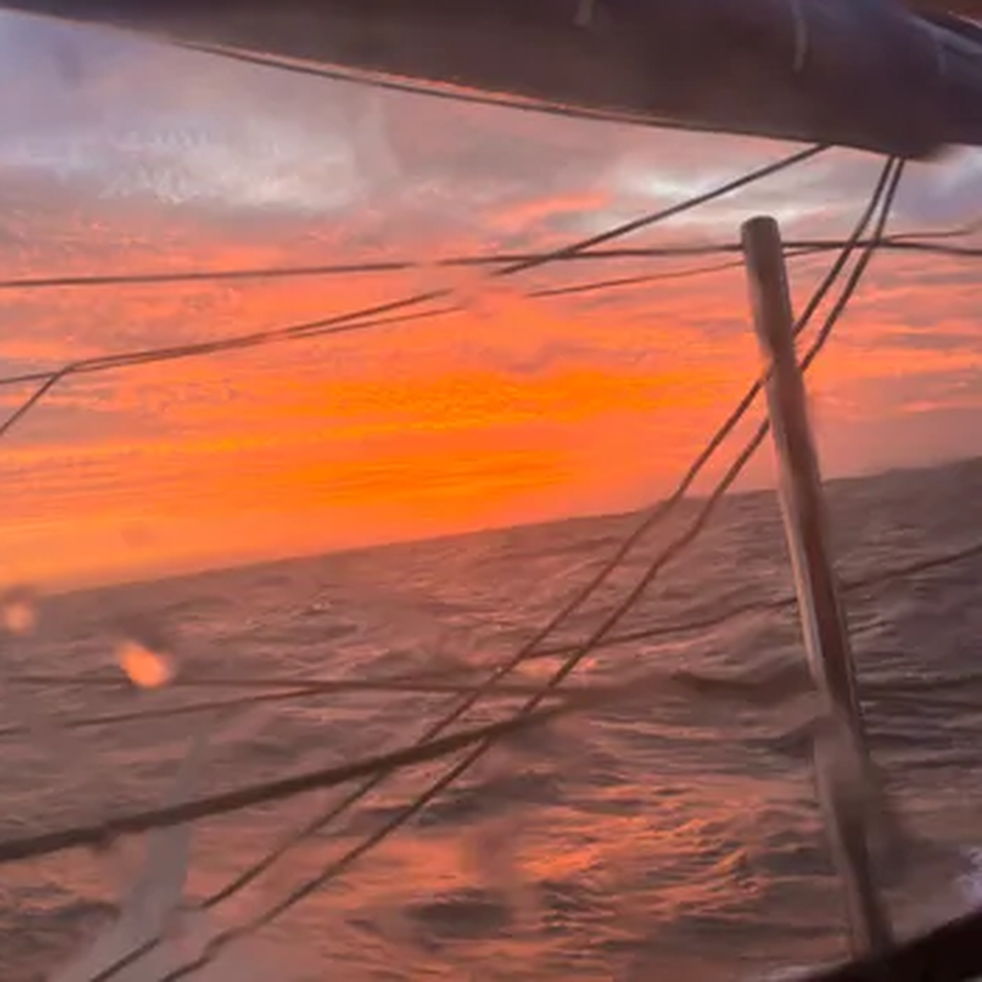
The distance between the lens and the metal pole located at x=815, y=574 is 1.60 meters.
